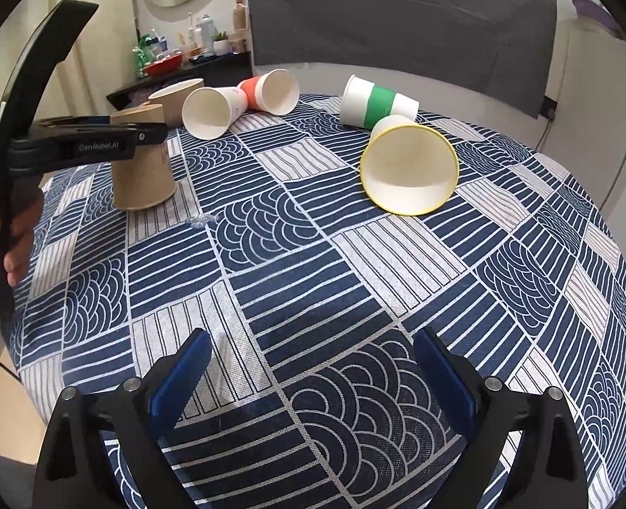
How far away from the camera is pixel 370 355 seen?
0.416 ft

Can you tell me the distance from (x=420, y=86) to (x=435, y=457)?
1008mm

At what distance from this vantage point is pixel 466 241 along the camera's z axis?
18.1cm

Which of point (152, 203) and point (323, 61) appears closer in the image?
point (152, 203)

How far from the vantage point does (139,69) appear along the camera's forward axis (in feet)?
2.627

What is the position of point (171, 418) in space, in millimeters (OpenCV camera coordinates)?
(-48, 55, 64)

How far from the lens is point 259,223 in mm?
190

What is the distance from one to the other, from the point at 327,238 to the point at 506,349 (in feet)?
0.478

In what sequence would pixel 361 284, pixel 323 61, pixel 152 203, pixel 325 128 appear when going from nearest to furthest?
pixel 361 284
pixel 152 203
pixel 325 128
pixel 323 61

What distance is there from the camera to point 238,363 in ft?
0.406

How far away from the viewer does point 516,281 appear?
15.4 centimetres

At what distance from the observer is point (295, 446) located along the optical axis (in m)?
0.096

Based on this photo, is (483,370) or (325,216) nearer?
(483,370)

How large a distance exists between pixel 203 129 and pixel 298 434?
1.177 feet

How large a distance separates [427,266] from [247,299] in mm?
120

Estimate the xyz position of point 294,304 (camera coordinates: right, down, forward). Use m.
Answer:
(-0.010, 0.029, 0.148)

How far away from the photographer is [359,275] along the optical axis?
6.34 inches

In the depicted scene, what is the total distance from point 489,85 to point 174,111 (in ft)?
3.192

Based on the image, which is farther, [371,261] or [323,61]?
[323,61]

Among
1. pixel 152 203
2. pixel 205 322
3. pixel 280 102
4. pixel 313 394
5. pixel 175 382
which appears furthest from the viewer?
pixel 280 102

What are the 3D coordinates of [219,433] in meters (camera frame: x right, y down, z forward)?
(-0.045, 0.087, 0.098)

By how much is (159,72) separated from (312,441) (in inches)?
46.10

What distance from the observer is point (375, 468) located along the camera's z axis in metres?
0.087
